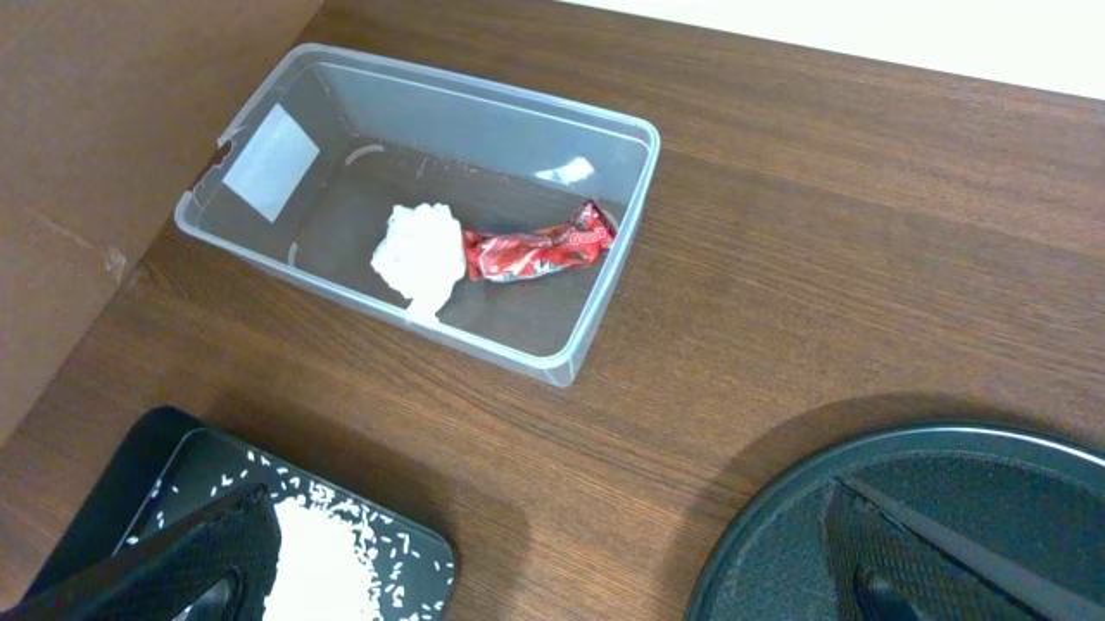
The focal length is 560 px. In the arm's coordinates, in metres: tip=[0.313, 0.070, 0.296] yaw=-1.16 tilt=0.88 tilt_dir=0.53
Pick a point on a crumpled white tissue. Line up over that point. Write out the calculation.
Crumpled white tissue: at (418, 259)
Going straight down, the gripper lands at: (613, 545)
Gap right in the image ≈ -0.146 m
Gap up in the image ≈ 0.208 m
Image right, in the arm's axes = (cos(yaw), sin(yaw)) = (cos(-1.16), sin(-1.16)) = (0.399, -0.917)
Image up, in the arm's axes = (-sin(yaw), cos(yaw)) = (0.917, 0.399)
Move = gap right × image right + gap up × image up = -0.146 × (0.399, -0.917) + 0.208 × (0.917, 0.399) = (0.132, 0.217) m
Goal = tip + move = (0.313, 0.070) + (0.132, 0.217) = (0.445, 0.287) m
Length of the move = √(0.132² + 0.217²) = 0.254 m
Already lined up (within 0.02 m)? 0.254 ≥ 0.02, so no
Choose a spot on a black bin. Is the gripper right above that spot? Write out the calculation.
Black bin: at (401, 556)
Going straight down, the gripper lands at: (613, 545)
Gap right in the image ≈ -0.144 m
Gap up in the image ≈ -0.008 m
Image right, in the arm's axes = (cos(yaw), sin(yaw)) = (cos(-1.16), sin(-1.16)) = (0.399, -0.917)
Image up, in the arm's axes = (-sin(yaw), cos(yaw)) = (0.917, 0.399)
Move = gap right × image right + gap up × image up = -0.144 × (0.399, -0.917) + (-0.008) × (0.917, 0.399) = (-0.065, 0.129) m
Goal = tip + move = (0.313, 0.070) + (-0.065, 0.129) = (0.248, 0.199) m
Length of the move = √((-0.065)² + 0.129²) = 0.144 m
Lined up (within 0.02 m)? 0.144 ≥ 0.02, so no
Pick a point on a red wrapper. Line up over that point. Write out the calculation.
Red wrapper: at (539, 247)
Going straight down, the gripper lands at: (613, 545)
Gap right in the image ≈ -0.049 m
Gap up in the image ≈ 0.211 m
Image right, in the arm's axes = (cos(yaw), sin(yaw)) = (cos(-1.16), sin(-1.16)) = (0.399, -0.917)
Image up, in the arm's axes = (-sin(yaw), cos(yaw)) = (0.917, 0.399)
Move = gap right × image right + gap up × image up = -0.049 × (0.399, -0.917) + 0.211 × (0.917, 0.399) = (0.174, 0.129) m
Goal = tip + move = (0.313, 0.070) + (0.174, 0.129) = (0.487, 0.199) m
Length of the move = √(0.174² + 0.129²) = 0.217 m
Already lined up (within 0.02 m)? 0.217 ≥ 0.02, so no
